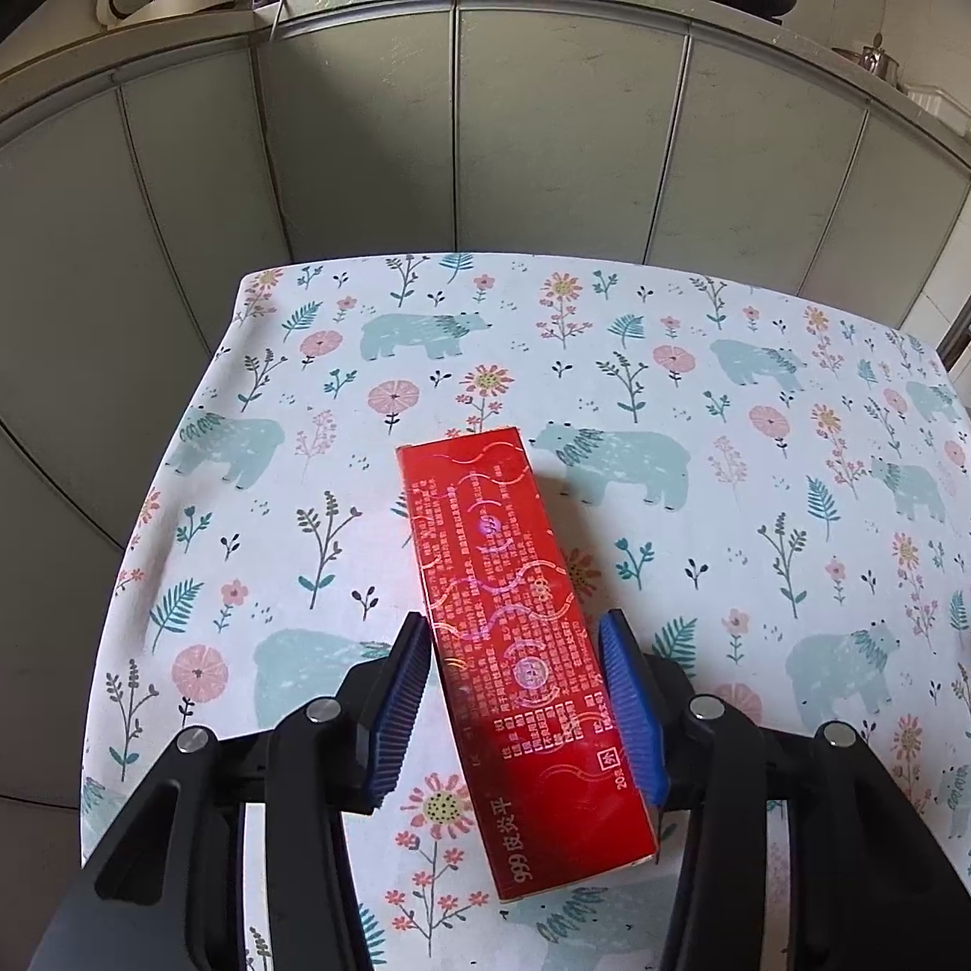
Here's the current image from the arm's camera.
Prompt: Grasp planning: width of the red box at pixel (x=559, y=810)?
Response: Around 1.5 in, I'd say.

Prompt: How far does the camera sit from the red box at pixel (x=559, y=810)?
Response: The red box at pixel (x=559, y=810) sits about 3.5 in away.

